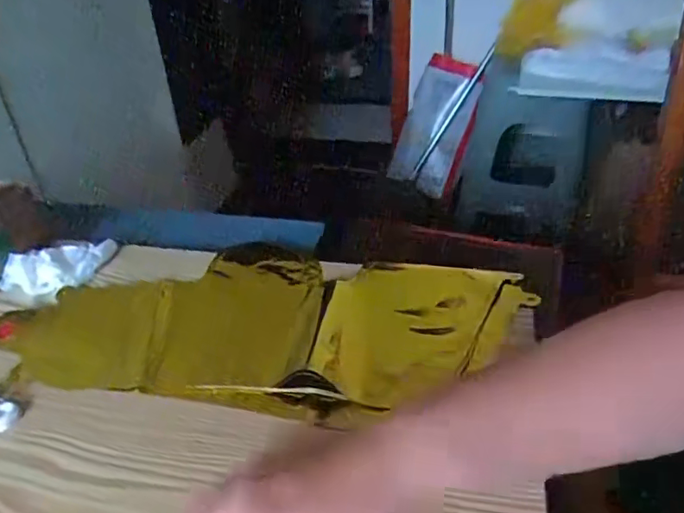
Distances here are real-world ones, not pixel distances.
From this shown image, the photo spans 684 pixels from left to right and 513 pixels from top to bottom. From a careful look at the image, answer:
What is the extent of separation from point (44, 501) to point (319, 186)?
0.313 metres

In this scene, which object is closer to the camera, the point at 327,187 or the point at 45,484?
the point at 45,484

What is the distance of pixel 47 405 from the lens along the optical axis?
0.419 meters

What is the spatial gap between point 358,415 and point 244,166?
237 millimetres

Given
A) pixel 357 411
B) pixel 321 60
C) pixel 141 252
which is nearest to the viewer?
pixel 321 60

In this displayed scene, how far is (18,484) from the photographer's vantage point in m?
0.368

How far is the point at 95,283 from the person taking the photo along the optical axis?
0.540 metres

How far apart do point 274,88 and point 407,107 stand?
0.094 metres

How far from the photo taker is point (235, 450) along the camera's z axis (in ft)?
1.233

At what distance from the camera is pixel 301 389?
0.413 m

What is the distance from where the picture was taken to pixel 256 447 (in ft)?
1.226

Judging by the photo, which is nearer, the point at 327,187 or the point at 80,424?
the point at 80,424

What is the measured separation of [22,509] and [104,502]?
0.053 metres

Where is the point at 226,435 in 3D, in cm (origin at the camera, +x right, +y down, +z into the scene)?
(-8.0, 12.4, 38.6)

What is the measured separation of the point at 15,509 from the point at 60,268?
9.75 inches

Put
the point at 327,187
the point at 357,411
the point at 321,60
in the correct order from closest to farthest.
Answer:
the point at 321,60, the point at 357,411, the point at 327,187

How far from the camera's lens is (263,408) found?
41.0 cm

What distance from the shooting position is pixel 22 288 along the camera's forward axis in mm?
534

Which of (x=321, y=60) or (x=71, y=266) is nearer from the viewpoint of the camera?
(x=321, y=60)

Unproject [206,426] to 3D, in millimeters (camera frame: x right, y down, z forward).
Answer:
(-96, 120, 394)

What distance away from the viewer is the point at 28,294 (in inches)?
20.99

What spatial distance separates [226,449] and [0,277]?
0.319 meters

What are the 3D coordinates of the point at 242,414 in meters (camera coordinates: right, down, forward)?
(-0.073, 0.114, 0.404)
